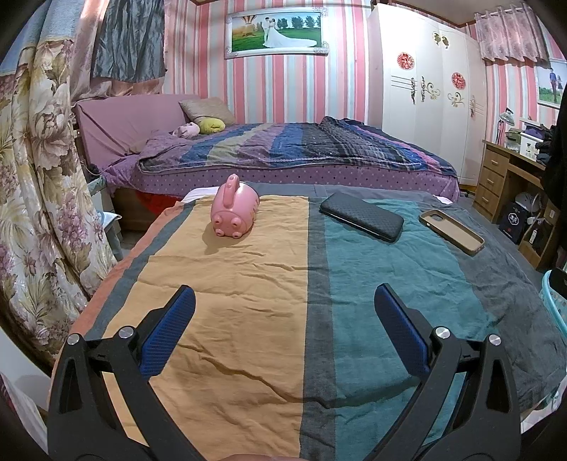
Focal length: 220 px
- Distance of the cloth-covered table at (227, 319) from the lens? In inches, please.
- 8 inches
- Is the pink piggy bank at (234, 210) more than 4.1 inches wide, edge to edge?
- no
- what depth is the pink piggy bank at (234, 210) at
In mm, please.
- 319 millimetres
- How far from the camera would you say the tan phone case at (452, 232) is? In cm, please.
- 33 centimetres
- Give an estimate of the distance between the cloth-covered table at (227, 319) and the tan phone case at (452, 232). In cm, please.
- 41 centimetres
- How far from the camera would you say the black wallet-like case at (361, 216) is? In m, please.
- 0.37 metres
